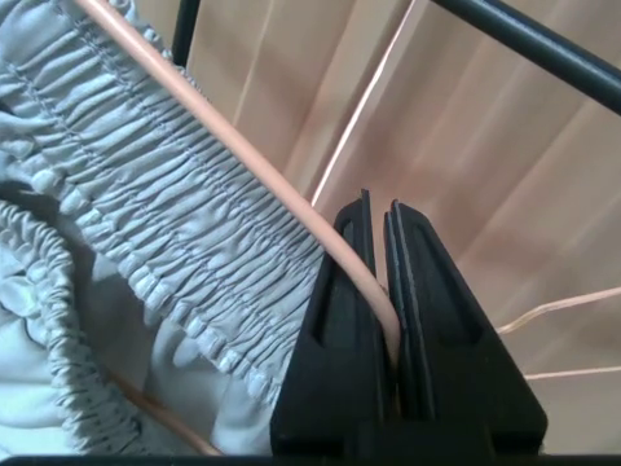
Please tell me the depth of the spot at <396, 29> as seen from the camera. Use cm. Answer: 46.6 cm
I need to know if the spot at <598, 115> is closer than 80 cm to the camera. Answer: Yes
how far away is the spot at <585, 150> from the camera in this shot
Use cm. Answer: 41.3 cm
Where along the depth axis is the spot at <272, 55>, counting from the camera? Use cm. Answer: 57.5 cm
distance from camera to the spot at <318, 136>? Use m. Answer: 0.593 m
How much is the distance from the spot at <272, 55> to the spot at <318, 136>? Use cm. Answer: 12.4 cm
